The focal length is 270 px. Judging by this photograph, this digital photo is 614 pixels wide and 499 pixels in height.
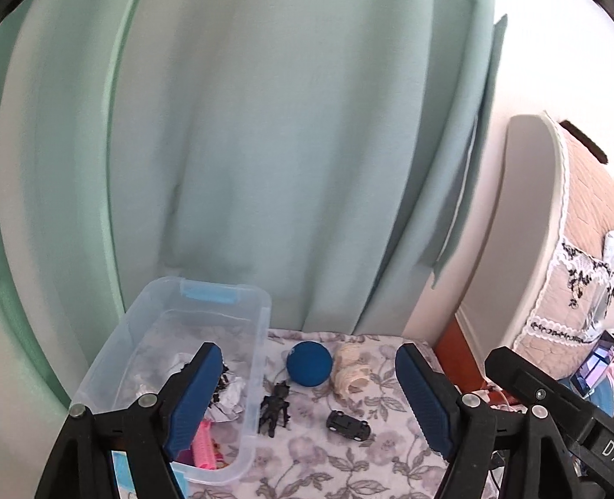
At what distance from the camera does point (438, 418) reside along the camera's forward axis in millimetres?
63

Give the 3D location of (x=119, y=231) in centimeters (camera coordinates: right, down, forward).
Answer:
(-29.5, -3.5, 34.6)

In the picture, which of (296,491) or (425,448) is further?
(425,448)

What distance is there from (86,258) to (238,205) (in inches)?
11.02

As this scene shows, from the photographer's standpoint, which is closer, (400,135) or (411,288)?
(400,135)

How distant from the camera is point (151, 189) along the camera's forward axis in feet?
1.11

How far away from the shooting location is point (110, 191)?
31.2 centimetres

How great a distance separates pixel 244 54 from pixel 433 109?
0.865ft

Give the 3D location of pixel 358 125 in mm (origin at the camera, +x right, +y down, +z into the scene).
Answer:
(65, -159, 310)

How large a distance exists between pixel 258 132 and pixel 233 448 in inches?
17.08

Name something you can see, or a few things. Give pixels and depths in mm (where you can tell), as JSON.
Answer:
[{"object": "clear plastic bin", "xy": [261, 325]}, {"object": "black figurine", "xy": [275, 409], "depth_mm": 352}, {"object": "floral cloth", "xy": [330, 490], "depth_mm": 252}]

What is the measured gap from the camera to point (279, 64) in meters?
0.28

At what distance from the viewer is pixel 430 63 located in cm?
28.7

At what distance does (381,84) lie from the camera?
0.929ft

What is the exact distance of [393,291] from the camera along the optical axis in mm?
468

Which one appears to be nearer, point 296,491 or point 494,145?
point 296,491

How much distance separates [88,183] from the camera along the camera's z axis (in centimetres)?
28.9

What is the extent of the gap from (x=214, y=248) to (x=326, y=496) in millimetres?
401
